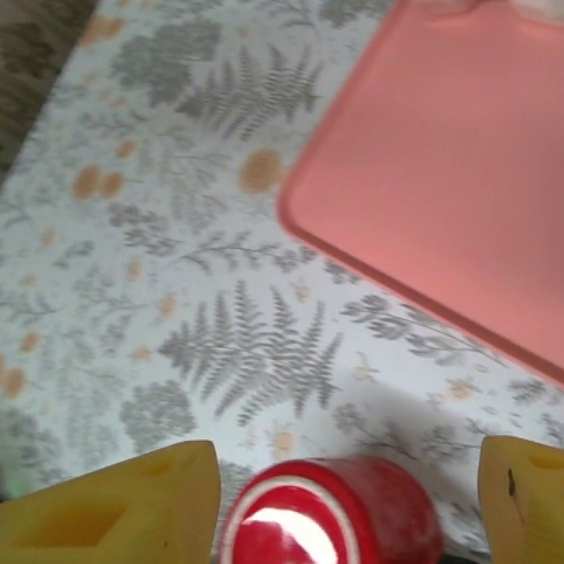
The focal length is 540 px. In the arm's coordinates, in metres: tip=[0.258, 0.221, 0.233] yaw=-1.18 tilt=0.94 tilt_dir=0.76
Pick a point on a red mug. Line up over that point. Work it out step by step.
Red mug: pixel (325, 534)
Spot straight below the gripper: (535, 479)
Offset right in the picture ≈ -0.076 m
Offset up in the picture ≈ -0.021 m
Picture right, in the arm's axes = (cos(yaw), sin(yaw)) = (cos(-1.18), sin(-1.18)) = (0.381, -0.925)
Picture up, in the arm's axes = (-sin(yaw), cos(yaw)) = (0.925, 0.381)
Move = offset right × picture right + offset up × picture up = -0.076 × (0.381, -0.925) + (-0.021) × (0.925, 0.381) = (-0.048, 0.062) m
Goal = tip + move = (0.258, 0.221) + (-0.048, 0.062) = (0.210, 0.283) m
Distance to move = √((-0.048)² + 0.062²) = 0.078 m
Lined up before the move (within 0.02 m)? 0.078 ≥ 0.02, so no
